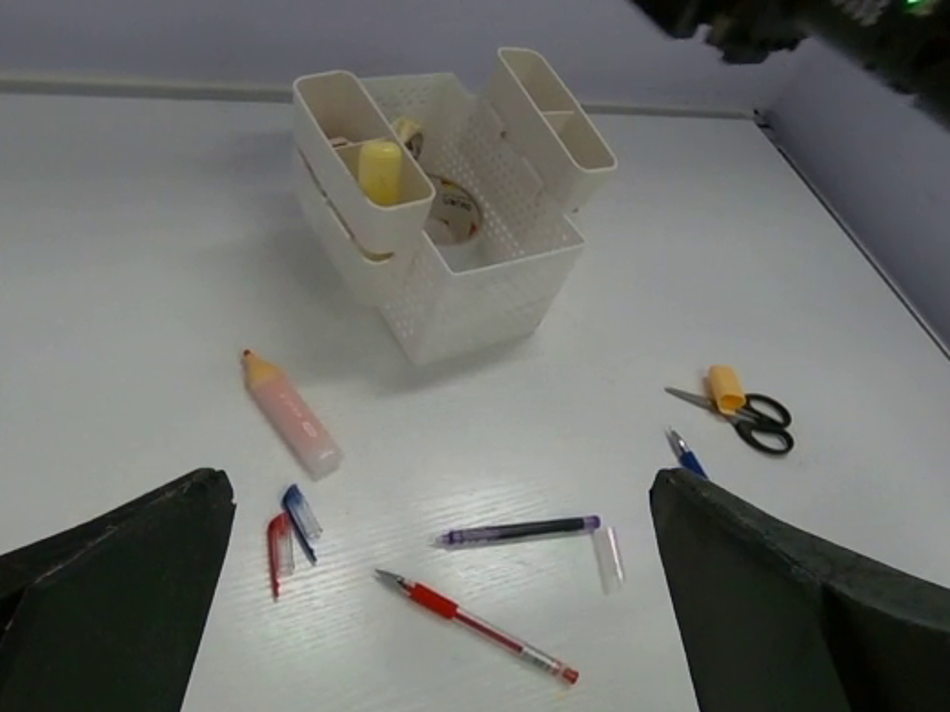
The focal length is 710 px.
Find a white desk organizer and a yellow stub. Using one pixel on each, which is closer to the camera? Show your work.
White desk organizer: at (521, 146), depth ≈ 53.1 cm
Yellow stub: at (727, 392), depth ≈ 58.9 cm
Compare the depths: 53.1 < 58.9
Closer to the camera: white desk organizer
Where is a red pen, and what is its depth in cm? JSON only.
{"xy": [428, 598], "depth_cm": 42.2}
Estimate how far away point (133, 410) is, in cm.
43.8
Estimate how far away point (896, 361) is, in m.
0.719
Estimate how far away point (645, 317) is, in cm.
63.6
